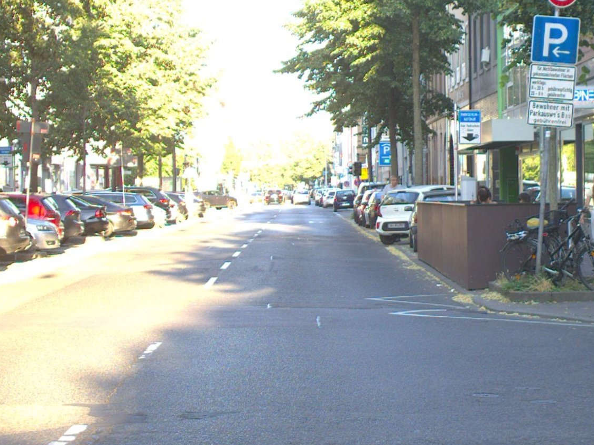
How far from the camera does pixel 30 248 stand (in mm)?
36950

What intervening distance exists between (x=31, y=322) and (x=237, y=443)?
1111 cm

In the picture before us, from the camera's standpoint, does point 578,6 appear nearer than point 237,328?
No

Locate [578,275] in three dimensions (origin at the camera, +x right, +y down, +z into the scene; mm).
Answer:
(3646, 687, 23448)

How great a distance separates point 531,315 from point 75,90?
31.6m

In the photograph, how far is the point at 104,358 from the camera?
655 inches

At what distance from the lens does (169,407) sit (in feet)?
42.2

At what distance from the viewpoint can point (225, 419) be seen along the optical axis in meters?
12.1

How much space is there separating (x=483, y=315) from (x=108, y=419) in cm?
1066

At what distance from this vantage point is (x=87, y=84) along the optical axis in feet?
175

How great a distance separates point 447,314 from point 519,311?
1.13 m

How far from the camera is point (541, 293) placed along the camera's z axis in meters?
23.2

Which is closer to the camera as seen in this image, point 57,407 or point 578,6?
point 57,407

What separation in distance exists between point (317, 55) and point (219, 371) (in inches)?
1889

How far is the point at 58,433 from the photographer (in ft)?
37.6

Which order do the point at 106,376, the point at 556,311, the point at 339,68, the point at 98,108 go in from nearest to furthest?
the point at 106,376
the point at 556,311
the point at 98,108
the point at 339,68

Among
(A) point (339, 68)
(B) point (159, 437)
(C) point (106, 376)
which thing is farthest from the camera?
(A) point (339, 68)

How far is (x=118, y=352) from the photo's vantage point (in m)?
17.2

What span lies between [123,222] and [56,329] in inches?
1564

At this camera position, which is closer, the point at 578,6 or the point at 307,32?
the point at 578,6

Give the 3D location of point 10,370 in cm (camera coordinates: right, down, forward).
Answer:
(-243, 125, 1539)

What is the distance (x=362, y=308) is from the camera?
77.7 feet

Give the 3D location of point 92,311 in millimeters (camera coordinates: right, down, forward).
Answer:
(-2623, 1131, 23234)
